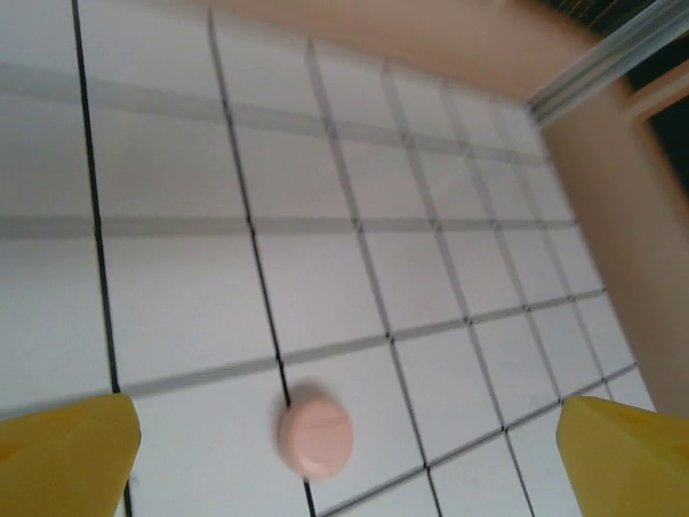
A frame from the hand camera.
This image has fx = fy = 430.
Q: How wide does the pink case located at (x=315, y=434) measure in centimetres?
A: 4.9
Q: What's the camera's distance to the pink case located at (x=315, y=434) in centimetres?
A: 27.1
